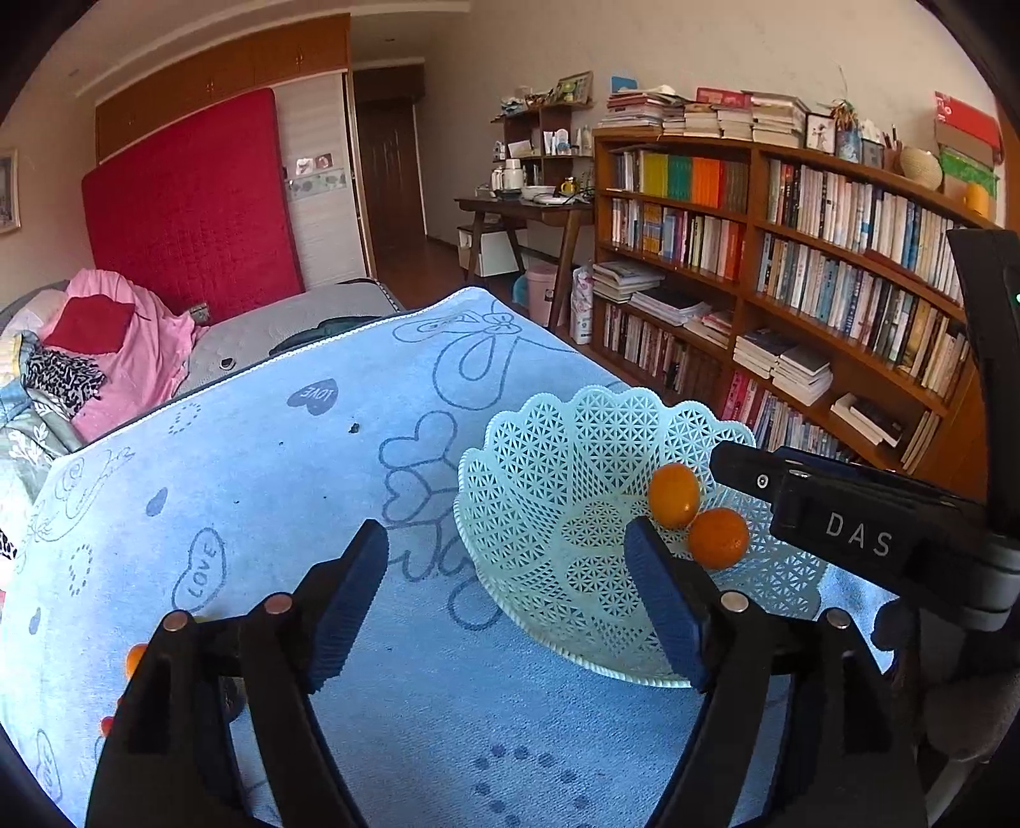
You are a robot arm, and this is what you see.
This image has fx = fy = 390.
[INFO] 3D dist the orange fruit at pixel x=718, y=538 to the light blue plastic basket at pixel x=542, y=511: 11.1 centimeters
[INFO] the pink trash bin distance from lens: 213.3 centimeters
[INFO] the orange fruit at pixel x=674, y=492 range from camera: 23.1 centimeters
